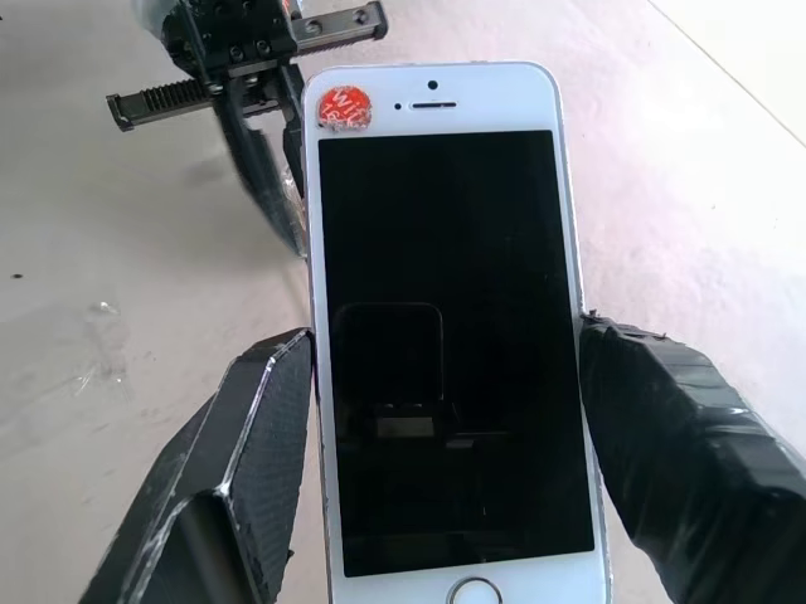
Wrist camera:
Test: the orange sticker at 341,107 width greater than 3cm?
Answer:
No
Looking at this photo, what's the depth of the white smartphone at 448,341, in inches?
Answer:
Approx. 3.9in
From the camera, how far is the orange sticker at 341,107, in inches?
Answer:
Approx. 4.3in
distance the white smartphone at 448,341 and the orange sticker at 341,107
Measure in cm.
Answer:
Approx. 5.7cm
